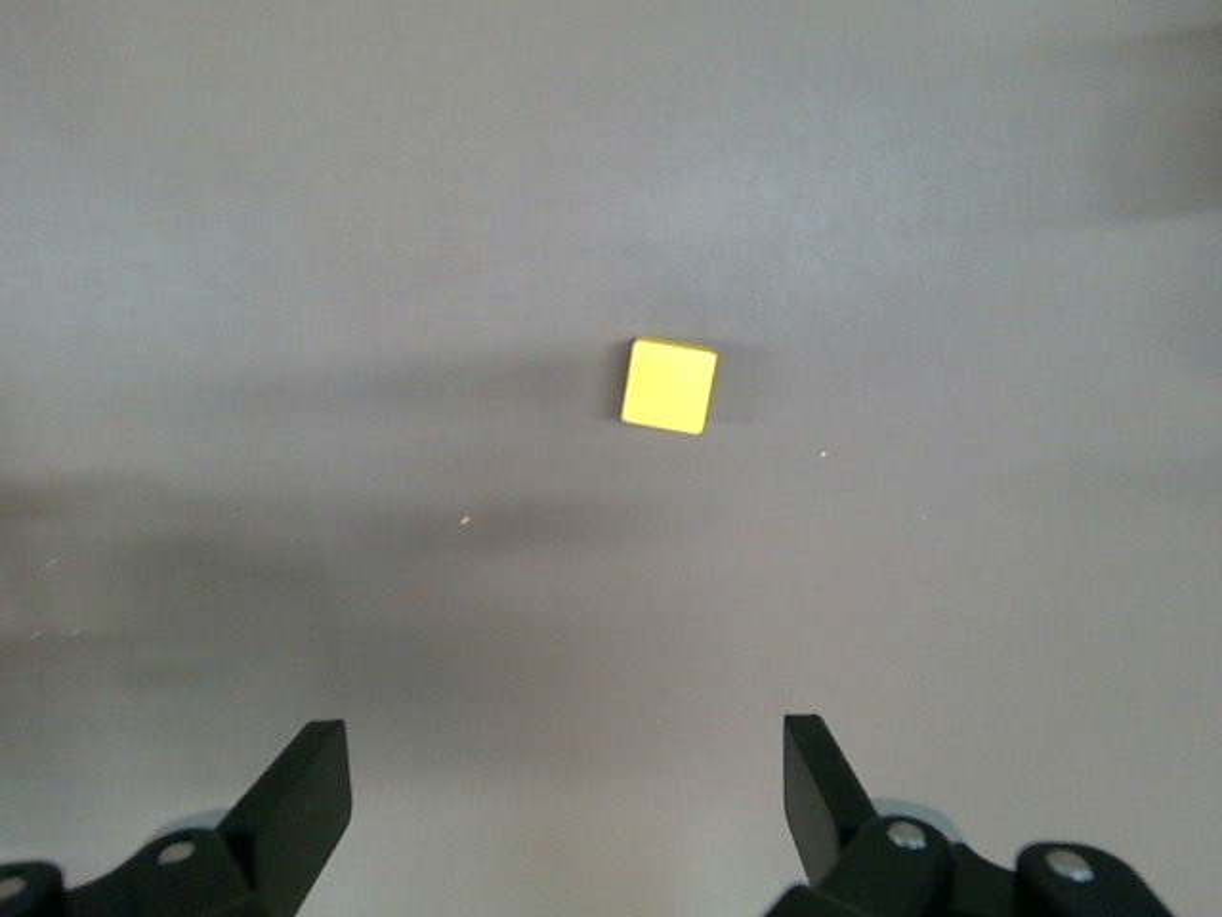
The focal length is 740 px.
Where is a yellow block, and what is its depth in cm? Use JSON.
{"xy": [669, 383], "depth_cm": 44.3}
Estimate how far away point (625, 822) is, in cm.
56.3
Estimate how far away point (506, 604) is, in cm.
52.6
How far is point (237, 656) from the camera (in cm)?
54.7
